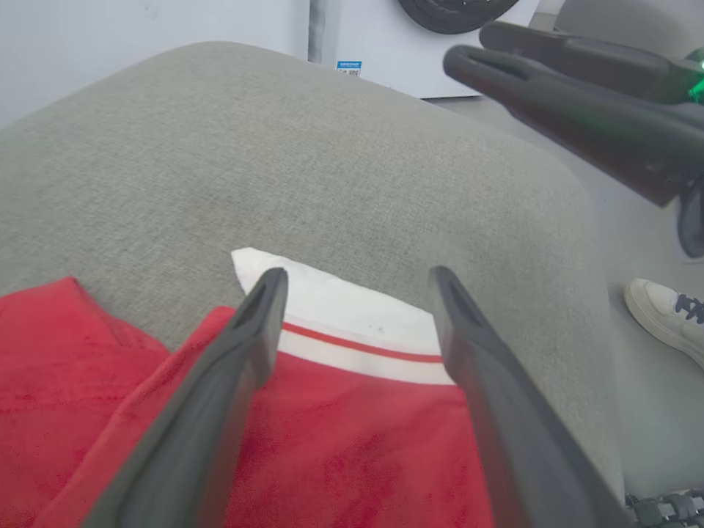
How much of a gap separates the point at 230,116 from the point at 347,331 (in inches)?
9.03

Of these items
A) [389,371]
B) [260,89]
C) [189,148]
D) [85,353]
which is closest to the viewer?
[85,353]

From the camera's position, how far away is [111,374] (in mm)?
135

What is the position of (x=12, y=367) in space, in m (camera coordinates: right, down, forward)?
(-0.124, 0.038, 0.132)

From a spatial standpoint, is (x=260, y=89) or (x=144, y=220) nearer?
(x=144, y=220)

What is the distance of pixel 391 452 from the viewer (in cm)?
14.1

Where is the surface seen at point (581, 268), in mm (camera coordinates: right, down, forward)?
(180, 3, 271)

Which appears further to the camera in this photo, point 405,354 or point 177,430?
point 405,354

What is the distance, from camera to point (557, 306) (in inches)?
9.53

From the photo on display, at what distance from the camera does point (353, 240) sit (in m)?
0.24

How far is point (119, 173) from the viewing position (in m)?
0.24

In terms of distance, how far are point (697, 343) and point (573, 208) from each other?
2.384 ft

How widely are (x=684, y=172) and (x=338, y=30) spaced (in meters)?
0.94

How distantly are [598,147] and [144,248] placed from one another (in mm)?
220

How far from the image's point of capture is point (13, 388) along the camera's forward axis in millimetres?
126

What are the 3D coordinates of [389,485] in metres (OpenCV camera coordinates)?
(0.014, 0.083, 0.135)

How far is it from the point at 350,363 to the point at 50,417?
0.11m

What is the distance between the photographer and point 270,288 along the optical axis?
97 mm

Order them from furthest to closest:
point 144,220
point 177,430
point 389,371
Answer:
1. point 144,220
2. point 389,371
3. point 177,430

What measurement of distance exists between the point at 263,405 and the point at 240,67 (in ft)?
1.19

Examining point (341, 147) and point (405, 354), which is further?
point (341, 147)

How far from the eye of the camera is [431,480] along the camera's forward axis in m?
0.14

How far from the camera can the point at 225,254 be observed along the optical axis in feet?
0.70
